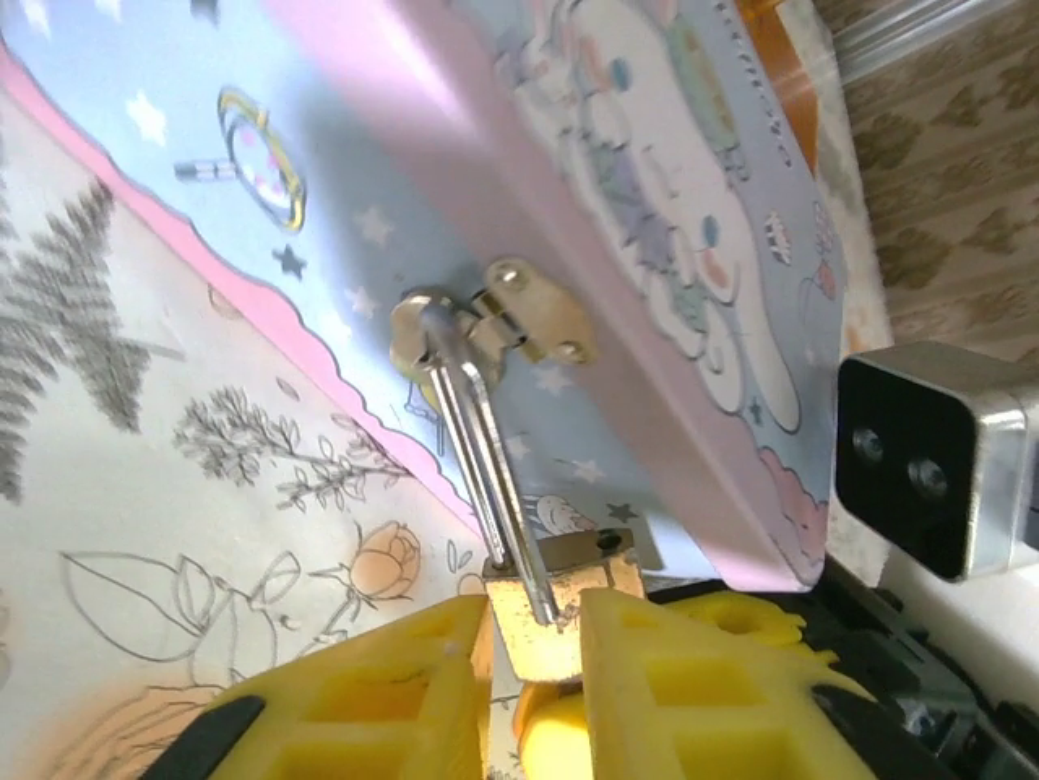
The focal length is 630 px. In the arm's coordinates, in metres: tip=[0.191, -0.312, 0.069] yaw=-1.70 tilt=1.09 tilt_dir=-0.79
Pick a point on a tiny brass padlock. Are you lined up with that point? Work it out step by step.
Tiny brass padlock: at (583, 558)
Spot straight below the gripper: (330, 619)
Gap right in the image ≈ 0.020 m
Gap up in the image ≈ 0.011 m
Image right, in the arm's axes = (cos(yaw), sin(yaw)) = (cos(-1.70), sin(-1.70)) = (-0.129, -0.992)
Image up, in the arm's axes = (-sin(yaw), cos(yaw)) = (0.992, -0.129)
Move = gap right × image right + gap up × image up = 0.020 × (-0.129, -0.992) + 0.011 × (0.992, -0.129) = (0.008, -0.021) m
New position = tip + move = (0.191, -0.312) + (0.008, -0.021) = (0.199, -0.333) m
Length of the move = √(0.008² + (-0.021)²) = 0.022 m
Lined up (within 0.02 m)? 0.022 ≥ 0.02, so no
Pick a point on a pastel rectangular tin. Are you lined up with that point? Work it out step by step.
Pastel rectangular tin: at (682, 244)
Spot straight below the gripper: (330, 619)
Gap right in the image ≈ 0.018 m
Gap up in the image ≈ 0.064 m
Image right, in the arm's axes = (cos(yaw), sin(yaw)) = (cos(-1.70), sin(-1.70)) = (-0.129, -0.992)
Image up, in the arm's axes = (-sin(yaw), cos(yaw)) = (0.992, -0.129)
Move = gap right × image right + gap up × image up = 0.018 × (-0.129, -0.992) + 0.064 × (0.992, -0.129) = (0.061, -0.026) m
New position = tip + move = (0.191, -0.312) + (0.061, -0.026) = (0.252, -0.338) m
Length of the move = √(0.061² + (-0.026)²) = 0.066 m
Lined up (within 0.02 m)? 0.066 ≥ 0.02, so no
